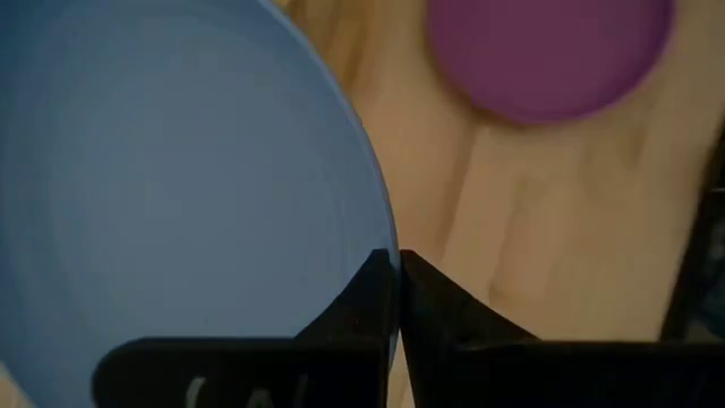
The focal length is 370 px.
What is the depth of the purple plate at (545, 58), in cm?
29.4
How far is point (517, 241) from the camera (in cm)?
32.5
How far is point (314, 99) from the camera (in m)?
0.11
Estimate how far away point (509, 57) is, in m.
0.32
